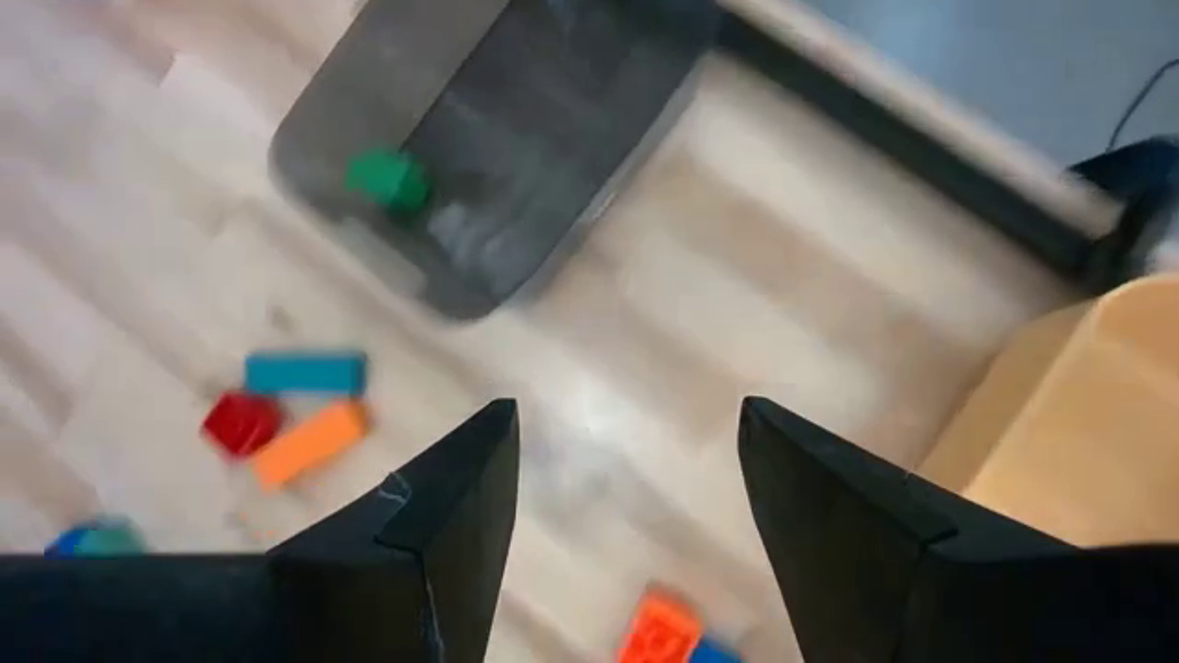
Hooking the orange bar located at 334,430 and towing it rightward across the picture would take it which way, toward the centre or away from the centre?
Toward the centre
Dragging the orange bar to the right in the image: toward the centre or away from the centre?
Toward the centre
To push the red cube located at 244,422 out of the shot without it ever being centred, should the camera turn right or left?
Right
